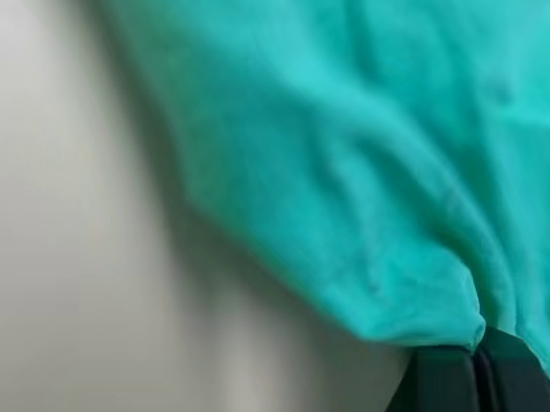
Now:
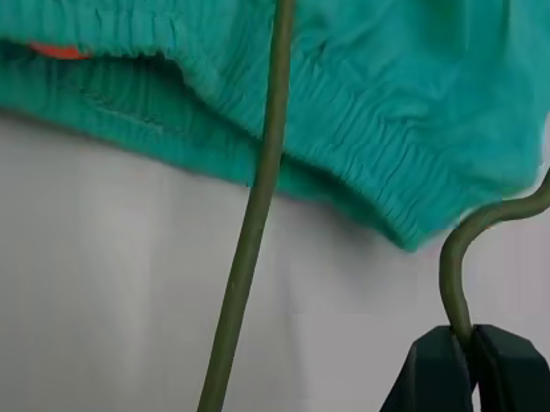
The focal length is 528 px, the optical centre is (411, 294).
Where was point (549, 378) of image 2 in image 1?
on the gripper
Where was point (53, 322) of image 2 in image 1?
out of view
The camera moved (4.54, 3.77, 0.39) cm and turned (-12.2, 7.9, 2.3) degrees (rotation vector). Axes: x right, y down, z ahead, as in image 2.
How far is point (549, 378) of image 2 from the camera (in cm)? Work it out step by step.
Match in image 1: it moves with the camera, so can't triangulate
Depth: about 7.7 cm
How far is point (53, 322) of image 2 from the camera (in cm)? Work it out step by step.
Match in image 1: out of view, so can't triangulate
Depth: about 9.5 cm
